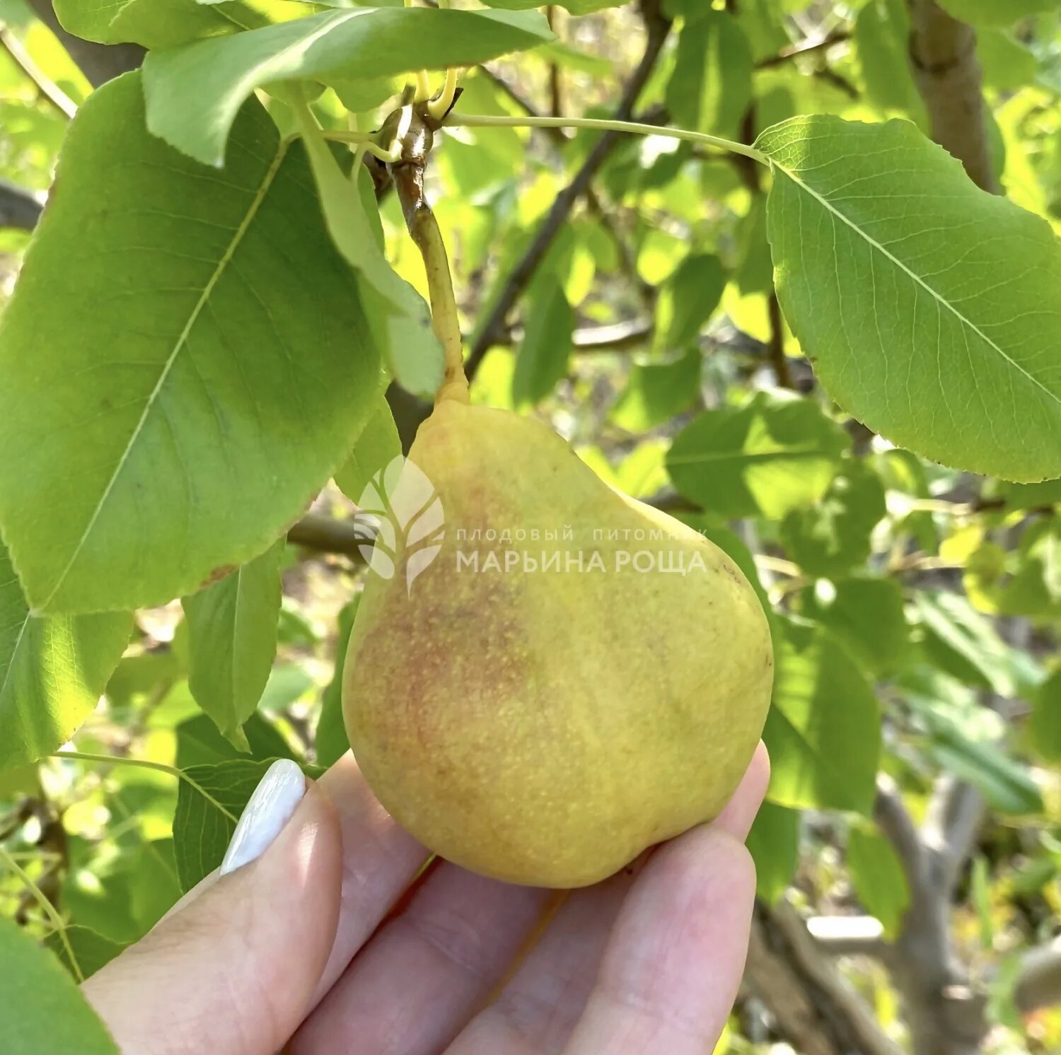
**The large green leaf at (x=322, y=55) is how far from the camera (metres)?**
around 0.192 metres

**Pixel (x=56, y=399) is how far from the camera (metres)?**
around 0.209 metres

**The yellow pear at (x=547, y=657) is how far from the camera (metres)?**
around 0.242 metres

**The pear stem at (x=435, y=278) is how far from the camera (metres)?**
around 0.253 metres

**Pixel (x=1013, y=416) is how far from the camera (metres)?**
around 0.244 metres

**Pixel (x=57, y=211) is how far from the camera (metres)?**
around 0.210 metres

